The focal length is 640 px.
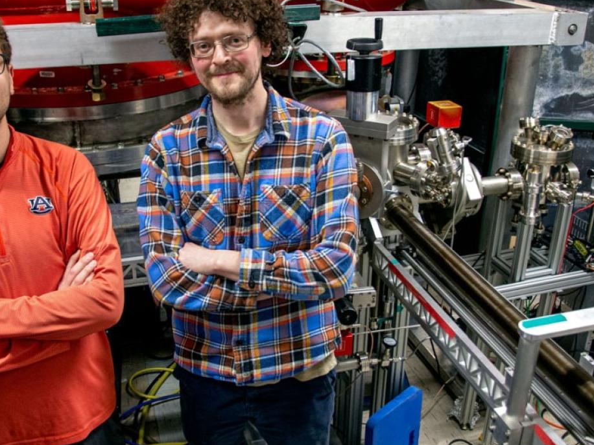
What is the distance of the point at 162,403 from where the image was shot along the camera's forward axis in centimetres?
258

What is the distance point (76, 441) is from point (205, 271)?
0.54 meters

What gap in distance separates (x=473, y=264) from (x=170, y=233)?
164 cm

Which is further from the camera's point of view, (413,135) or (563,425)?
(413,135)

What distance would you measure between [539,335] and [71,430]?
1050 millimetres

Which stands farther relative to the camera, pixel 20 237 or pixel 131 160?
pixel 131 160

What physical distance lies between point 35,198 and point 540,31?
1.65 m

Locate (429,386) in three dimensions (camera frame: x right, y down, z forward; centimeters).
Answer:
(56, 69, 272)

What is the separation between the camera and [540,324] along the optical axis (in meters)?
1.10

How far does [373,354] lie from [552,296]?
0.69 metres

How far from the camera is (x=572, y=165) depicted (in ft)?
6.80

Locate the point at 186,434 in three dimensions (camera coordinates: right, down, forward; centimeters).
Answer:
(-29, 56, 166)

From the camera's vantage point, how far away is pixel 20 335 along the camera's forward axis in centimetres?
128

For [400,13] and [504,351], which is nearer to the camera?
[504,351]

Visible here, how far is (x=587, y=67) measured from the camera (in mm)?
2924

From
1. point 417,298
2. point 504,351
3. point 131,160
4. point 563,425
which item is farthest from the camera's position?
point 131,160

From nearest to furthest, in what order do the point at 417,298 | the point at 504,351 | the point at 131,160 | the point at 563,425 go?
the point at 563,425, the point at 504,351, the point at 417,298, the point at 131,160

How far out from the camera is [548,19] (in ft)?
6.88

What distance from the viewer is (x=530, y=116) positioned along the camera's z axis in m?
2.27

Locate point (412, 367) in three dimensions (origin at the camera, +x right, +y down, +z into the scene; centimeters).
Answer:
(50, 64, 283)

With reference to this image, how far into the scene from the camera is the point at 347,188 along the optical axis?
1399 millimetres

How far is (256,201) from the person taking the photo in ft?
4.60

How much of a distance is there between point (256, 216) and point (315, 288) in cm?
21
